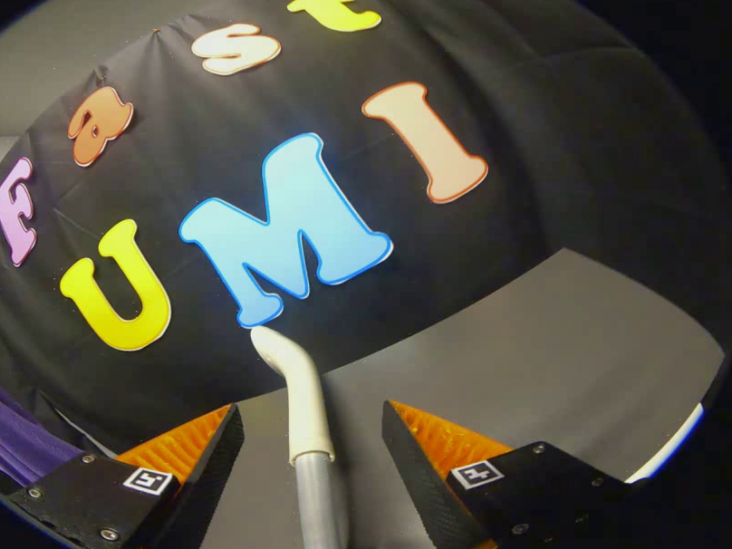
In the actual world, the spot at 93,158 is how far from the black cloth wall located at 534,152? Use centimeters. 101.5 centimeters.
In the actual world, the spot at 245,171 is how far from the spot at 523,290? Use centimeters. 52.1 centimeters.
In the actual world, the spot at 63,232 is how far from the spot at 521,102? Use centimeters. 113.6 centimeters.
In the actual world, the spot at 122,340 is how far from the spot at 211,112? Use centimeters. 63.4 centimeters.
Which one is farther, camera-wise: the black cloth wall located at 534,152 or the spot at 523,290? The black cloth wall located at 534,152.
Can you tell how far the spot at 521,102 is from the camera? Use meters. 0.468 meters.
